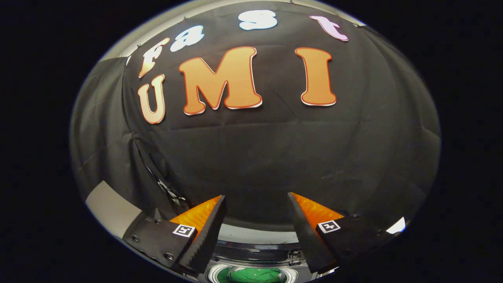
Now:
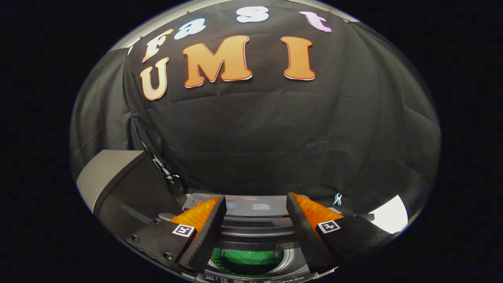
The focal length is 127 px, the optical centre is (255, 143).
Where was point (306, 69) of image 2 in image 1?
[326, 91]
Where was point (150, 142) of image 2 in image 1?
[154, 166]
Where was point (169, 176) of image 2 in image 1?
[174, 198]
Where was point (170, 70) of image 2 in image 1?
[167, 91]
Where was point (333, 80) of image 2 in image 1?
[354, 104]
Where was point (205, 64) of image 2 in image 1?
[205, 85]
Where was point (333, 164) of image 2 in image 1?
[348, 191]
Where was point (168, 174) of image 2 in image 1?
[174, 196]
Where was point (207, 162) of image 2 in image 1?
[214, 192]
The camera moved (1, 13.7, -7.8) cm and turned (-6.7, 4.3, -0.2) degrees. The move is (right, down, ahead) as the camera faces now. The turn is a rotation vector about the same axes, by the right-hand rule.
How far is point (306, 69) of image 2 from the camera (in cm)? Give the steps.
Same point in image 1: (326, 91)
Lens distortion: too large to triangulate
Depth ≈ 50.8 cm
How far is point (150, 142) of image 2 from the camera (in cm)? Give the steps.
Same point in image 1: (154, 166)
Lens distortion: too large to triangulate
Depth ≈ 85.6 cm
